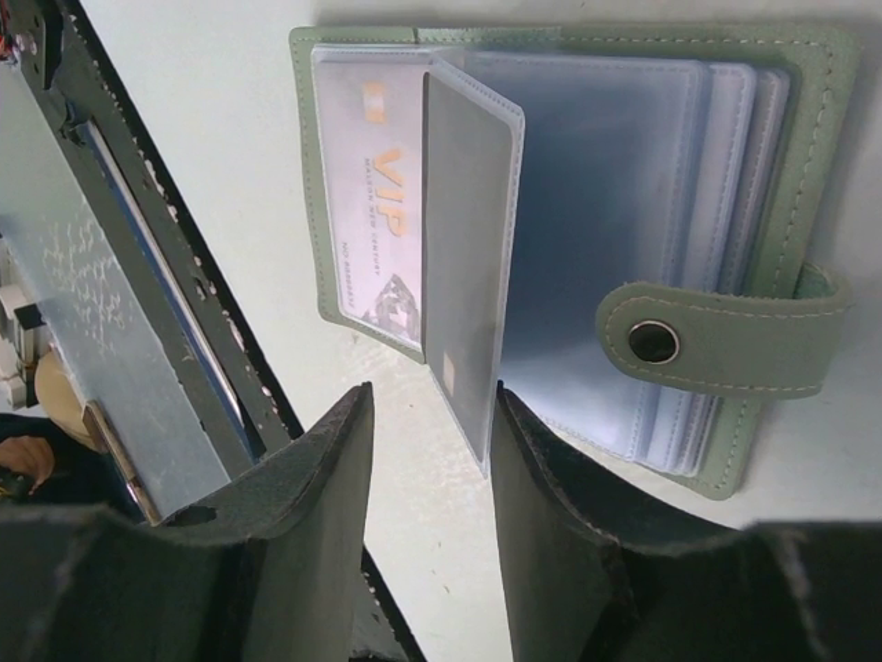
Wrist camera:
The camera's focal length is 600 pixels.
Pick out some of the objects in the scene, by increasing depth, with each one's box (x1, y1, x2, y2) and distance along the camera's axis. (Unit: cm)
1. green card holder: [291, 23, 860, 499], 10.5 cm
2. white VIP card: [314, 48, 431, 350], 17.3 cm

